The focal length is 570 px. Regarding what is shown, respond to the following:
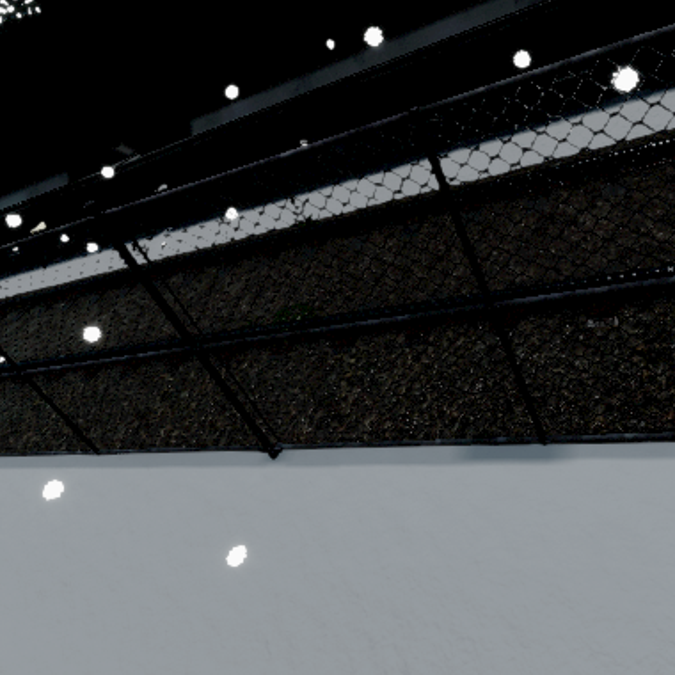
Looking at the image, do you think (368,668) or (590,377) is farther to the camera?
(590,377)

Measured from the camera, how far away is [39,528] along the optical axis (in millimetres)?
5643

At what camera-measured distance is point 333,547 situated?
375cm

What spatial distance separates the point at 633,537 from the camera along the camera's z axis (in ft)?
8.78

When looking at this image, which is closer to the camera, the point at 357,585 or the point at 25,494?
the point at 357,585

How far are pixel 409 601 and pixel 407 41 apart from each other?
6.53 metres

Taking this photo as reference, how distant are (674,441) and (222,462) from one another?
10.8 feet

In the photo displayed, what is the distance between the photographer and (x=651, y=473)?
2.89 m

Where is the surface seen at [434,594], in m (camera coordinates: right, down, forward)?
(0.52, 1.33, 3.05)

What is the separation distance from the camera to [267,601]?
3.88 meters

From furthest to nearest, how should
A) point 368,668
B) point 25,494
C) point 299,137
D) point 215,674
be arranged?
point 299,137, point 25,494, point 215,674, point 368,668

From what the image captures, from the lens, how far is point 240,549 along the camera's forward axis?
3.43 metres

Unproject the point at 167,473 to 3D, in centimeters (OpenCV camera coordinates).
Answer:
(-138, 111, 506)

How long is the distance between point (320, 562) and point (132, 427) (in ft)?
9.21

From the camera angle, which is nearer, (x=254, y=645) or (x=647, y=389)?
(x=647, y=389)

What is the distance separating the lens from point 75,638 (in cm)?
454

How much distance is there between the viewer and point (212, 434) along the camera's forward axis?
509 centimetres

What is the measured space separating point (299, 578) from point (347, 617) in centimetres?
52

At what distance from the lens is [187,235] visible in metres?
10.4

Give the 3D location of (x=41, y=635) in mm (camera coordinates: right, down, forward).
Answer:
(-2164, 2195, 4741)

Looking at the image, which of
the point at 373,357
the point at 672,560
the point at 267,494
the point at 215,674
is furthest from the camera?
the point at 373,357

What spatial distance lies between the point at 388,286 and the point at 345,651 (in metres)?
3.18

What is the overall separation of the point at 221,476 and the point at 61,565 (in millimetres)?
1658
